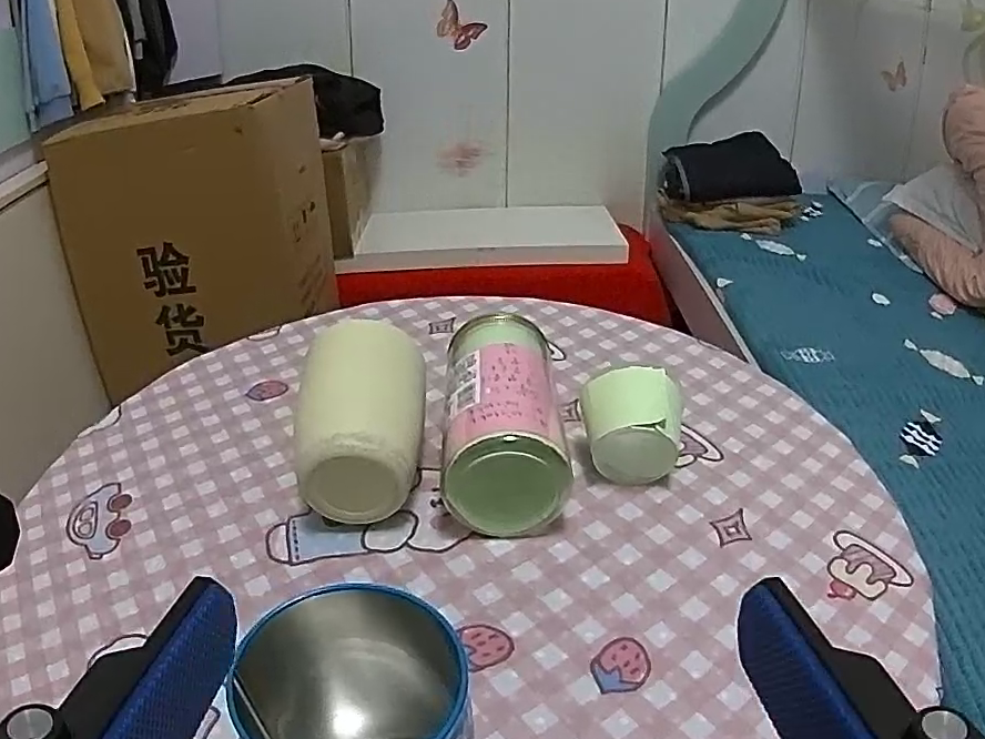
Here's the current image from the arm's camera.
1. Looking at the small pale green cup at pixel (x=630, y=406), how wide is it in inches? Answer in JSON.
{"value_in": 2.1}
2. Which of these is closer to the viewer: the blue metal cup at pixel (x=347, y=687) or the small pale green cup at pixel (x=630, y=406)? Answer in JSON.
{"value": "blue metal cup"}
